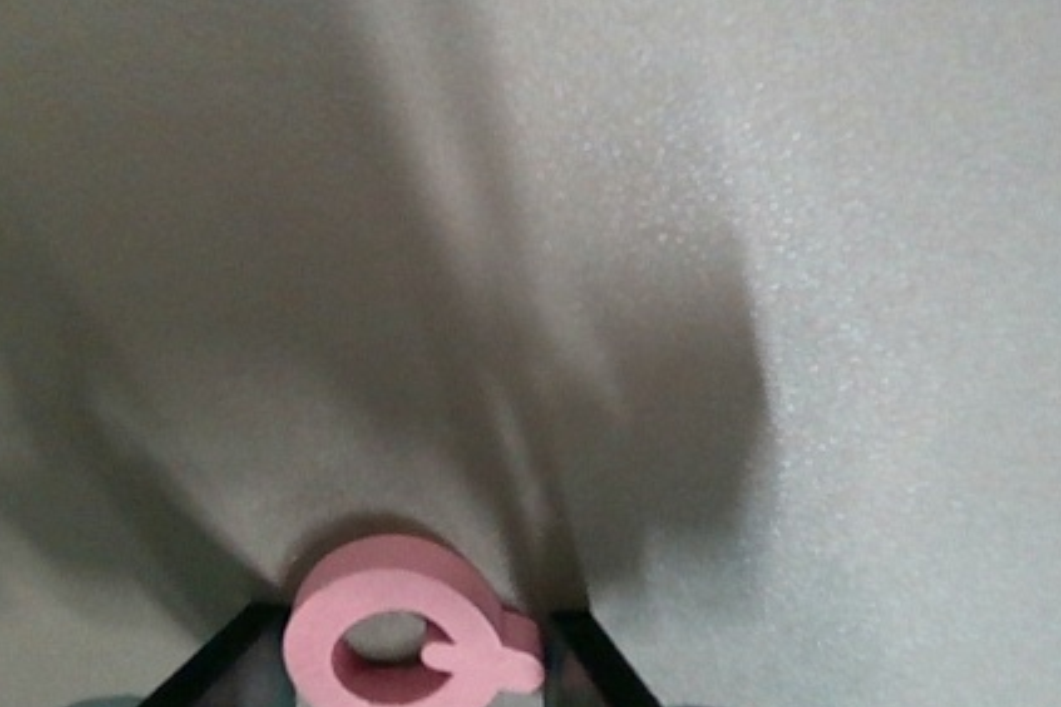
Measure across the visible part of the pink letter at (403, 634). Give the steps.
Physical size ~ 3.2 cm
Endpoints: (297, 684), (493, 593)
Size in the image = sqrt((493 - 297)**2 + (684 - 593)**2) = 216 px
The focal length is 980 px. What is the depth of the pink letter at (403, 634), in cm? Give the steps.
Depth = focal length * physical size / size in the image = 980 * 3.2 / 216 = 14.5 cm
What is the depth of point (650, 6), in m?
0.114
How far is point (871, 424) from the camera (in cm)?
13.5
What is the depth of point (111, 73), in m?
0.118
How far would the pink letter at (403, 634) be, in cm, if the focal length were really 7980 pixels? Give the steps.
Depth = focal length * physical size / size in the image = 7980 * 3.2 / 216 = 118.2 cm
